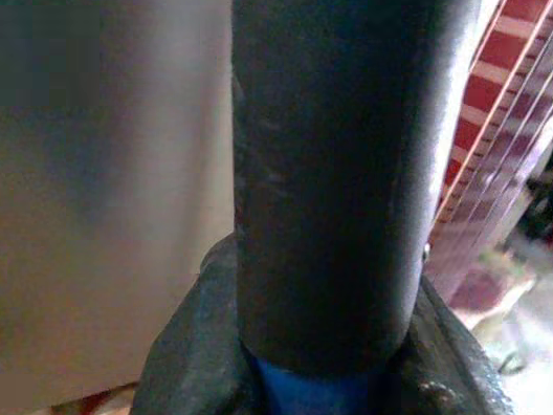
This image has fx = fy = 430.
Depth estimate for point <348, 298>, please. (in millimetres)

54 mm

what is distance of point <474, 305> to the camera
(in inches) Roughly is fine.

35 in

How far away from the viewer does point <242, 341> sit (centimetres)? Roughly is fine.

6 cm

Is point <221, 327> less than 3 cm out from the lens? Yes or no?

no

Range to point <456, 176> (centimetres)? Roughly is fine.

50 cm

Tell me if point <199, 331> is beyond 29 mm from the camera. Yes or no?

yes

